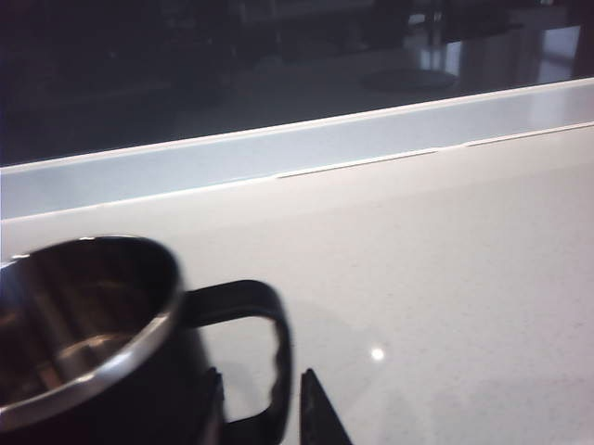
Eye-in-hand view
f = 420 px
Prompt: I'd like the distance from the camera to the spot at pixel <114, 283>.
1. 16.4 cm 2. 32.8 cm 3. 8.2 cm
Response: 1

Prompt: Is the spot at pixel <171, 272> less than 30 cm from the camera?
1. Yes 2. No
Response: 1

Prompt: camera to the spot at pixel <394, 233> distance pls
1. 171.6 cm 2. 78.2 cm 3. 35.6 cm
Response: 3

